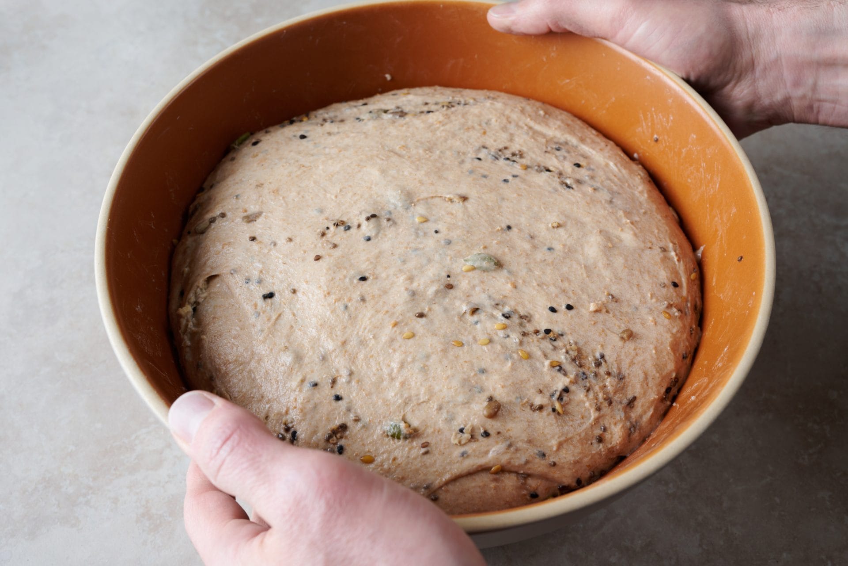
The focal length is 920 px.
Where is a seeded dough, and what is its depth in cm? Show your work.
Pixel: (421, 325)
Opposite edges: (179, 249), (696, 338)
Apparent span = √((696 − 179)² + (338 − 249)²) = 525 px
Physical span ≈ 22.0 cm
Distance from the camera = focal length × physical span / apparent span = 920 × 22.0 / 525 = 38.6 cm
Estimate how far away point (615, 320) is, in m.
0.382
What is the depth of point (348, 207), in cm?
40.5
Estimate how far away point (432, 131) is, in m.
0.443
